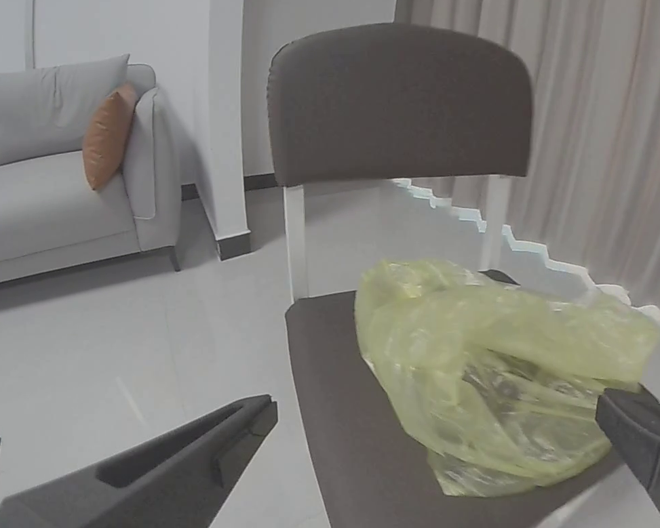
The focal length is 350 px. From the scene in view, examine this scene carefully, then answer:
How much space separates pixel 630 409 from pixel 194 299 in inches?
51.11

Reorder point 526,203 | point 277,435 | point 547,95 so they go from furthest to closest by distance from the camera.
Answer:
point 526,203, point 547,95, point 277,435

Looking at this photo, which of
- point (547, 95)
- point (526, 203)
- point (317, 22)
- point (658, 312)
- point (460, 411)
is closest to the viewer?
point (460, 411)

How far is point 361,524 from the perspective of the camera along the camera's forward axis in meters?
0.245

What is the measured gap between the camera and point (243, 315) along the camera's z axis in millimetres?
1168

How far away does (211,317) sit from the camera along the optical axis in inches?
45.77

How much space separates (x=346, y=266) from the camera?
4.655 feet

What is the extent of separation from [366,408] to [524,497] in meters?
0.170

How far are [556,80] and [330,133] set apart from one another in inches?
51.35

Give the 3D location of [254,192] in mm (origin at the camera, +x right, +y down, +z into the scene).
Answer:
(-469, -425, 2142)

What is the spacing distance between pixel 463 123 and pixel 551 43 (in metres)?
1.219

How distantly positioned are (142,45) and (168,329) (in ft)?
4.292

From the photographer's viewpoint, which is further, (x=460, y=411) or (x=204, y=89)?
(x=204, y=89)

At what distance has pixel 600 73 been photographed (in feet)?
3.096

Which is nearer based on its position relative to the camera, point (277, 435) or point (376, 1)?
point (277, 435)

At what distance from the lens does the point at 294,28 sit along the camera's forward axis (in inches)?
69.31

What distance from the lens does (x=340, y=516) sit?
25.9 cm

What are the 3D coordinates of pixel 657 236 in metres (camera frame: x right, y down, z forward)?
(1.152, -0.075, 0.897)

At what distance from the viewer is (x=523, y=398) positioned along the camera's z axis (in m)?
0.245

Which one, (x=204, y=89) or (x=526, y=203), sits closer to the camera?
(x=204, y=89)

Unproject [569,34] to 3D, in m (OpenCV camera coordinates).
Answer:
(0.924, -0.942, 1.012)

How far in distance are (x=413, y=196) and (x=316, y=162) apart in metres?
1.797

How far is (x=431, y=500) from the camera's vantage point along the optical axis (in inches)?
9.99
